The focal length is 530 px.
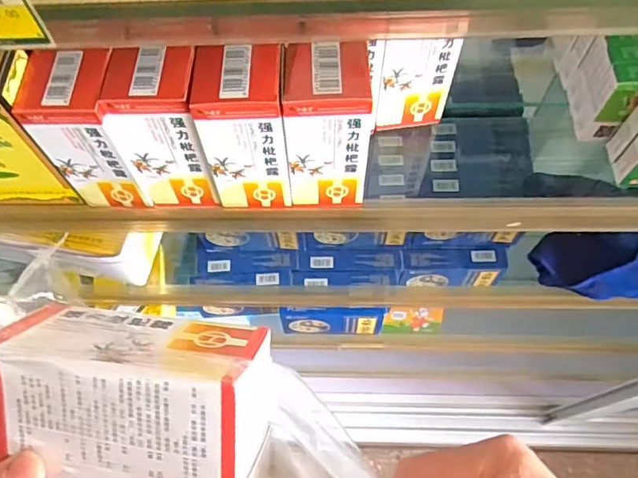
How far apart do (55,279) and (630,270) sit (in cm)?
74.5

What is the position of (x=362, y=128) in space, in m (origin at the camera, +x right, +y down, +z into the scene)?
(0.029, -0.073, 0.350)

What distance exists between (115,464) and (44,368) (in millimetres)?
54

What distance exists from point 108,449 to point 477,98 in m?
0.713

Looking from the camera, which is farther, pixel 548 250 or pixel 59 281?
pixel 59 281

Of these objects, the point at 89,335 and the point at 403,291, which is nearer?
the point at 89,335

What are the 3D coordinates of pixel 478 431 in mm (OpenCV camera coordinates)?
(367, 446, 1233)

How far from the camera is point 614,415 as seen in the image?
1201 mm

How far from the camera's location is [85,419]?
0.766ft

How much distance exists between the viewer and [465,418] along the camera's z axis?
1237mm

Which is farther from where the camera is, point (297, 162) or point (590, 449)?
point (590, 449)

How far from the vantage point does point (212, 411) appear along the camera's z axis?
0.722ft

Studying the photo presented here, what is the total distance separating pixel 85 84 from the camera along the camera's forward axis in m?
0.340

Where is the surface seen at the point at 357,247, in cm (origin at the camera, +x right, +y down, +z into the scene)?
(5.5, 1.2, 75.6)

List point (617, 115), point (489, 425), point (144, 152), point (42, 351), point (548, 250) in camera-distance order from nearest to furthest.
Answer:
point (42, 351) < point (144, 152) < point (617, 115) < point (548, 250) < point (489, 425)

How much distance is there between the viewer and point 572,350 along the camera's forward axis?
3.280 ft

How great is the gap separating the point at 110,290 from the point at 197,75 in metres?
0.516

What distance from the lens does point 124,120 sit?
1.130 ft

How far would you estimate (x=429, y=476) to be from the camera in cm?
22.9

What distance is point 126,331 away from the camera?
25.7 cm

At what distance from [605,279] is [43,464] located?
0.561 metres

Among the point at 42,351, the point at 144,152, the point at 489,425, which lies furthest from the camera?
the point at 489,425

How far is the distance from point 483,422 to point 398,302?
26.32 inches
